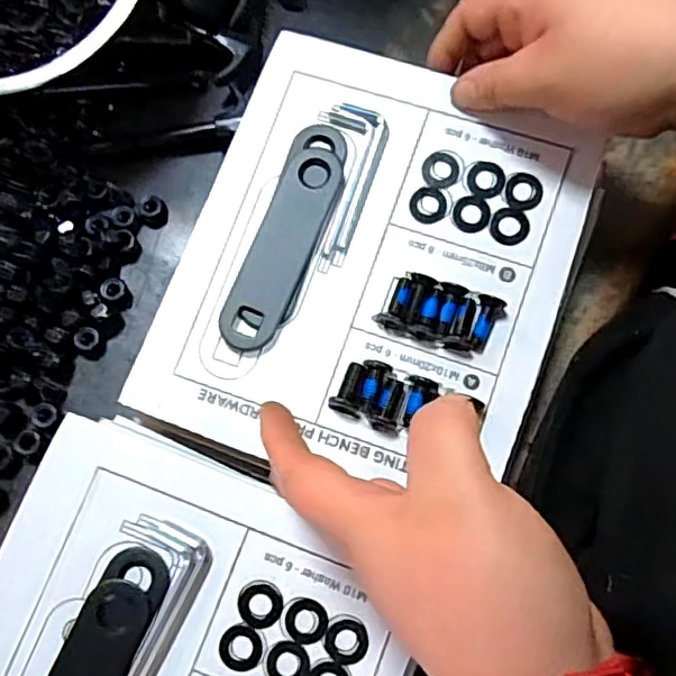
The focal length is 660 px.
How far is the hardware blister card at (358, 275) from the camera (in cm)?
33.8
